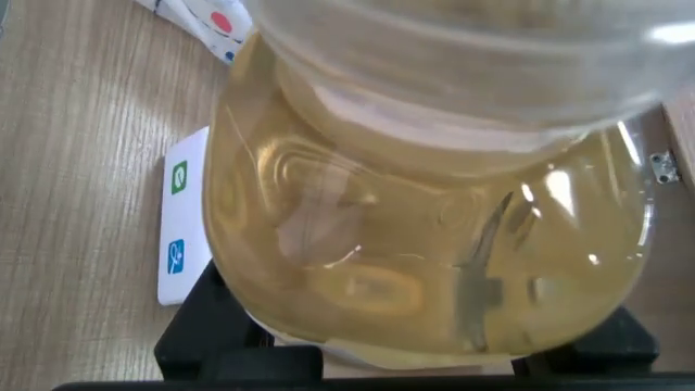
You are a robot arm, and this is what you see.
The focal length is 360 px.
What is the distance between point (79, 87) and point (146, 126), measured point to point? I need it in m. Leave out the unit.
0.038
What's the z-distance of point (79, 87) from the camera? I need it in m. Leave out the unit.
0.198
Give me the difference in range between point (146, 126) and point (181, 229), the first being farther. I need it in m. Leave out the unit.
0.032
